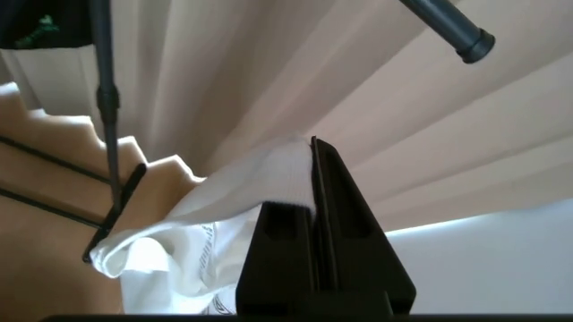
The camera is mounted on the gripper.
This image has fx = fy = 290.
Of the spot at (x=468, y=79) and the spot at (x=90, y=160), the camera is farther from the spot at (x=90, y=160).
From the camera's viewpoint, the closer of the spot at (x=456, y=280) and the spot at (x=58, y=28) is the spot at (x=58, y=28).
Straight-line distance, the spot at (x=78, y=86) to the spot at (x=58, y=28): 44 centimetres.
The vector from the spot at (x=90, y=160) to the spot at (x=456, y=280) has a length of 135 centimetres.
